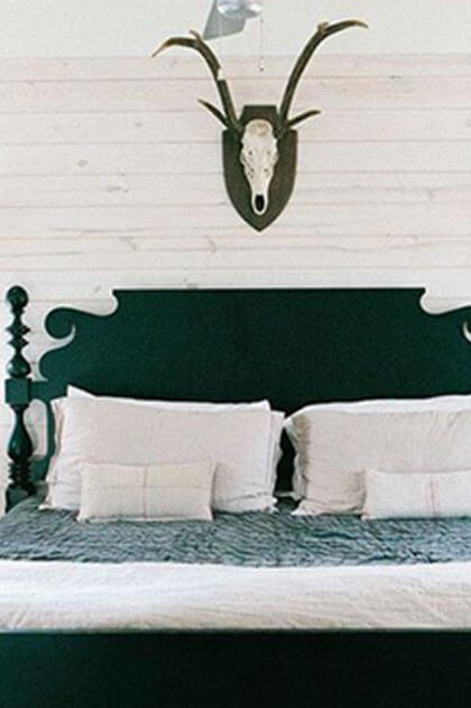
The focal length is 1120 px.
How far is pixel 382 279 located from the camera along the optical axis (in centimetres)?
461

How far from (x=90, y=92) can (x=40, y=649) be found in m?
2.83

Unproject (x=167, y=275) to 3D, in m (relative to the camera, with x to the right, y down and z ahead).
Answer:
(-0.28, -0.33, 4.65)

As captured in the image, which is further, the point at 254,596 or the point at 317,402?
the point at 317,402

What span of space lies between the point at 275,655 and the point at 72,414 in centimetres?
213

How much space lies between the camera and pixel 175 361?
4.56 metres

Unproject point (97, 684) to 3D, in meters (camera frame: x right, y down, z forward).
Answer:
(-0.29, 0.69, 2.38)

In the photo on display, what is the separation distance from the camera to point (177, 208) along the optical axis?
183 inches

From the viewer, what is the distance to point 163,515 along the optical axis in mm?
3924

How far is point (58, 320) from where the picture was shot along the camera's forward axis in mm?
4630

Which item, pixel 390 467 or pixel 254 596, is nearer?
pixel 254 596

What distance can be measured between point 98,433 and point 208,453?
422 mm

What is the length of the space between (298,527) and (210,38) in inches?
64.7

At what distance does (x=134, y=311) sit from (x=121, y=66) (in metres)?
1.02

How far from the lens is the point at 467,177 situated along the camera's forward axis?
4.58m

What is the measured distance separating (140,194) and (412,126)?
116cm

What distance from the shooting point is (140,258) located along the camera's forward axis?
4654mm

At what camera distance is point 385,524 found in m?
3.83

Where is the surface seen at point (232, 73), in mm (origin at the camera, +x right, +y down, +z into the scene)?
(-11, -1159, 4581)

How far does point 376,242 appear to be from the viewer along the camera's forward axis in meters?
4.60
